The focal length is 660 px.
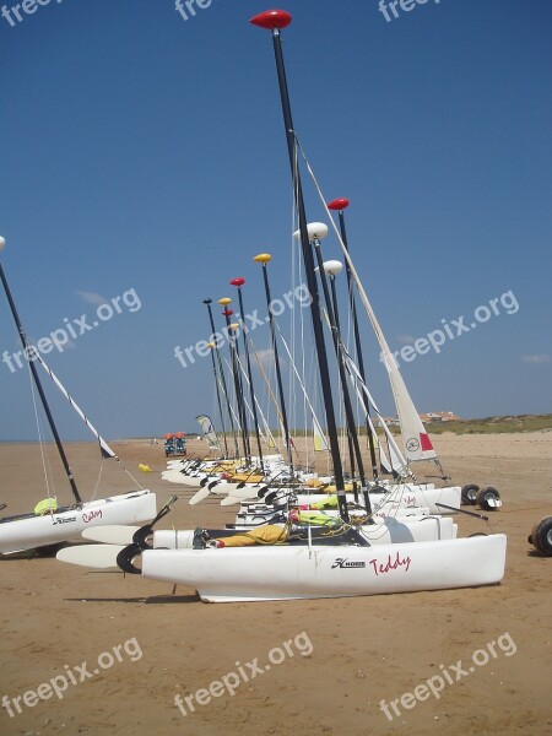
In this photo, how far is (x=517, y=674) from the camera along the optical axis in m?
5.74

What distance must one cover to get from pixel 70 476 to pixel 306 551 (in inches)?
314

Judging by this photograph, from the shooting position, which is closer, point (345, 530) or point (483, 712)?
point (483, 712)

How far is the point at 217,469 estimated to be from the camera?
27797mm

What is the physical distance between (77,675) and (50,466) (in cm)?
3618

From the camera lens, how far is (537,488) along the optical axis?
62.2 feet

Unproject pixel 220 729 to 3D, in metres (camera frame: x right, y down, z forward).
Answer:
(-0.42, 2.74, 4.97)

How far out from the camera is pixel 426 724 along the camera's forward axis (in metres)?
4.93

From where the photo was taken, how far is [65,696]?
5.69 meters

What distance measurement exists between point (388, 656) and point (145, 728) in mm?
2384

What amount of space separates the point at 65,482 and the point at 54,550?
1623 cm

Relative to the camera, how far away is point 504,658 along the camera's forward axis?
6082mm

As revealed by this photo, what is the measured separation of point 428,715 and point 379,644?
1.49m

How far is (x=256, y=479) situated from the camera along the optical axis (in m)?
21.1

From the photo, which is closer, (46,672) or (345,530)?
(46,672)

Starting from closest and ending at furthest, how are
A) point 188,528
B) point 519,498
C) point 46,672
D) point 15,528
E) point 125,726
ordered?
point 125,726 → point 46,672 → point 15,528 → point 188,528 → point 519,498

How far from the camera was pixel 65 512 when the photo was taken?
12.3 m

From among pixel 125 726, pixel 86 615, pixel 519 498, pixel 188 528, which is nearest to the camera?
pixel 125 726

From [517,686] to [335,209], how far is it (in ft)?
34.0

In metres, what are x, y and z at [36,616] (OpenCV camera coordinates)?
(-2.97, 3.07, 8.11)

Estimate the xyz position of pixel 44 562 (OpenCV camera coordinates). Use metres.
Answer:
(-4.13, 3.47, 11.70)

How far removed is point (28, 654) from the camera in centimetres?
675

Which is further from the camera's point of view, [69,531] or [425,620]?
[69,531]
